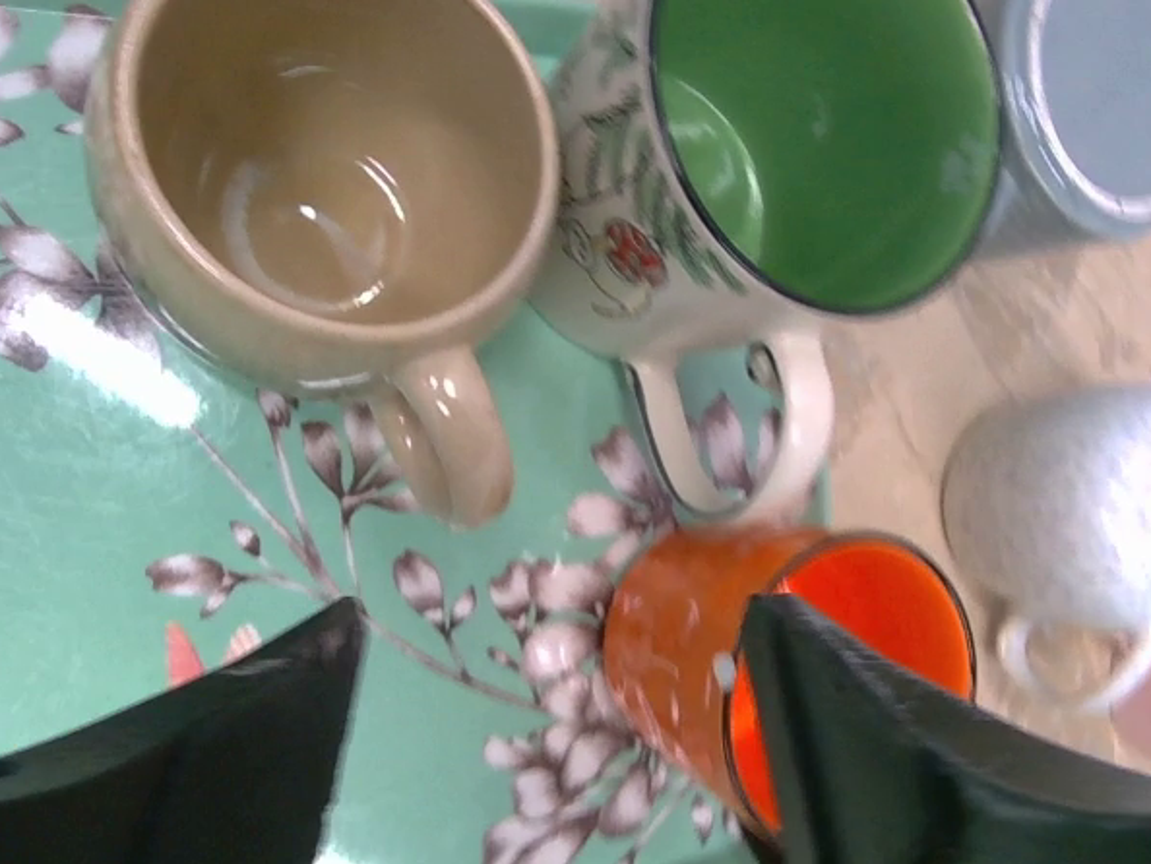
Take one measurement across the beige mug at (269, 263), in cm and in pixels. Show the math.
Physical size ≈ 8.1 cm
Edges: (124, 263), (537, 263)
Size in the image = 537 - 124 = 413 px
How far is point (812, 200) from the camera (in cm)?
25.8
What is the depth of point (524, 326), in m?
0.271
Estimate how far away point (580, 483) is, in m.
0.281
